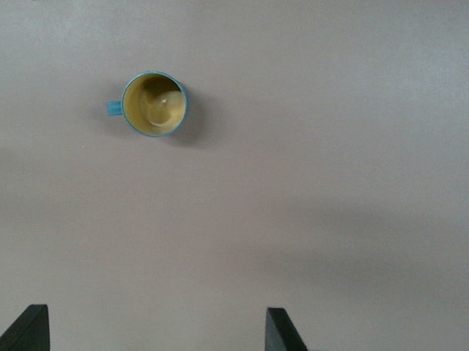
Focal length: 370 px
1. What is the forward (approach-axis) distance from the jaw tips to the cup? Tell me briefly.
Something like 40.8 centimeters.
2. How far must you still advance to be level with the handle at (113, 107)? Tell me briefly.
Around 40.0 centimeters to go.
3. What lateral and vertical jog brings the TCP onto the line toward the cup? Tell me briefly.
3.1 centimeters left and 12.9 centimeters up, roughly.
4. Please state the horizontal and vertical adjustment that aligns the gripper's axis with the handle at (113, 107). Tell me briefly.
About 9.1 centimeters left and 12.3 centimeters up.
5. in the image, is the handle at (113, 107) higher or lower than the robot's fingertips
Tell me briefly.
In the image, the handle at (113, 107) appears higher than the robot's fingertips.
